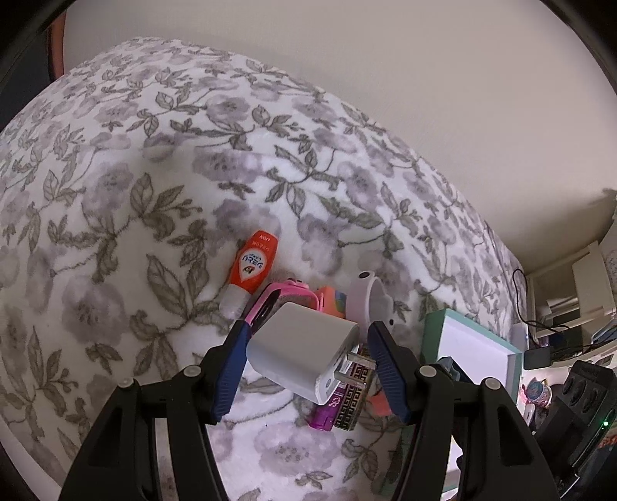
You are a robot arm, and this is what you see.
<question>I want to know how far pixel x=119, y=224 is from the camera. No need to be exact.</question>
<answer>161 mm</answer>
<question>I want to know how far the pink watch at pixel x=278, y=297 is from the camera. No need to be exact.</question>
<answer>184 mm</answer>
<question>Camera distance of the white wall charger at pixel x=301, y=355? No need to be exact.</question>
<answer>96 mm</answer>
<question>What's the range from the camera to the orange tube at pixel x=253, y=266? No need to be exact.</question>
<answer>180 mm</answer>
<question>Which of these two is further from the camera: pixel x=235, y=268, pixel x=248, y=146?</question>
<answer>Pixel x=248, y=146</answer>
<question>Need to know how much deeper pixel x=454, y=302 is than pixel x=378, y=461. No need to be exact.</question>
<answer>108 mm</answer>
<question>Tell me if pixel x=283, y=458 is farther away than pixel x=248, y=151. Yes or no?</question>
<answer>No</answer>
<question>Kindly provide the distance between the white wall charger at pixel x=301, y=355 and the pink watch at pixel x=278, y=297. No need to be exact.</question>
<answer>92 mm</answer>
